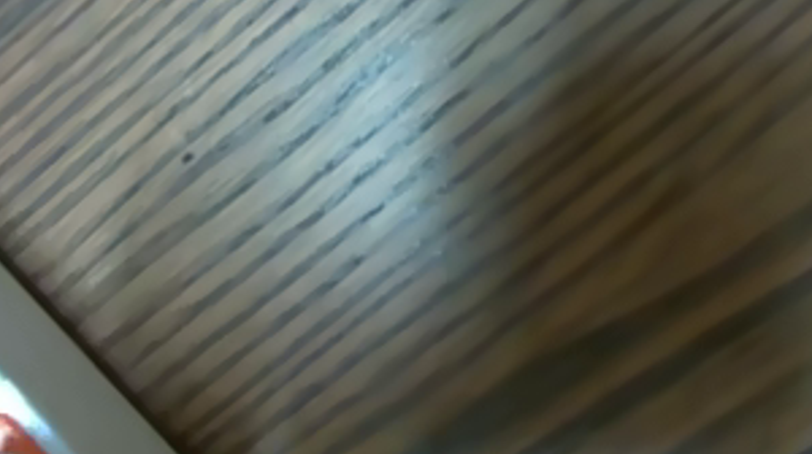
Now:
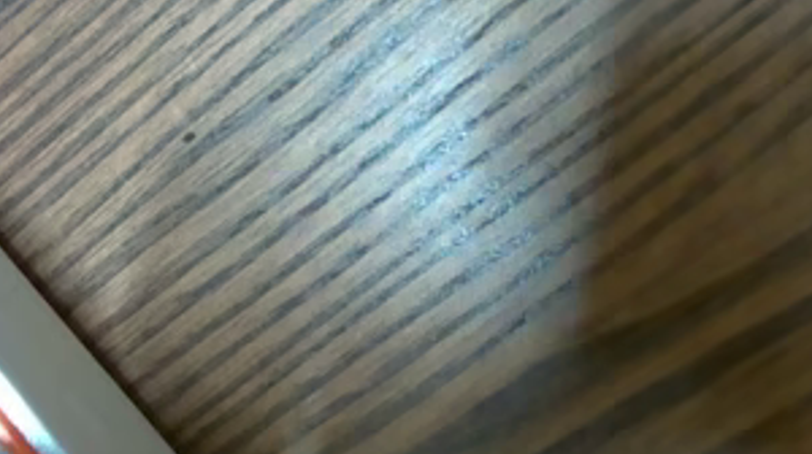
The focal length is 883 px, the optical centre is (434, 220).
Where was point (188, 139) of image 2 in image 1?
[186, 159]
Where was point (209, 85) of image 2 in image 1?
[206, 107]
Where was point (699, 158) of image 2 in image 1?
[672, 165]
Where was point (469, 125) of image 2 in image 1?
[456, 141]
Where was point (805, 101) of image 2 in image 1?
[766, 111]
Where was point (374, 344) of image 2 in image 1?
[371, 350]
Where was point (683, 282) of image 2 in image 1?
[660, 281]
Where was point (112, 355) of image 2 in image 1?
[117, 368]
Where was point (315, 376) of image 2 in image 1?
[316, 381]
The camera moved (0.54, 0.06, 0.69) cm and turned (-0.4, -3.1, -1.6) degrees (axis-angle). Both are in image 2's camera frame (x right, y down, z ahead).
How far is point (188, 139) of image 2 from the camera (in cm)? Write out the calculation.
Match in image 1: (186, 159)
Lens distortion: small
Without the rotation = (186, 159) rotated by (0.4, 3.1, 1.6) degrees = (239, 148)
Shift in x = 239 - 188 = 51 px
Pixels from centre = 239 - 434 = -195 px
Depth = (focal length · move right - pixels from centre · move ahead) / shift = (883 · 0.54 - (-195) · 0.69) / 51 = (476.82 - (-134.55)) / 51 = 611.37 / 51 = 12.0 cm
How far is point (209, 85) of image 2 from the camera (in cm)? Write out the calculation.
Match in image 1: (206, 107)
Lens distortion: small
Without the rotation = (206, 107) rotated by (0.4, 3.1, 1.6) degrees = (259, 97)
Shift in x = 259 - 209 = 50 px
Pixels from centre = 259 - 434 = -175 px
Depth = (focal length · move right - pixels from centre · move ahead) / shift = (883 · 0.54 - (-175) · 0.69) / 50 = (476.82 - (-120.75)) / 50 = 597.57 / 50 = 12.0 cm
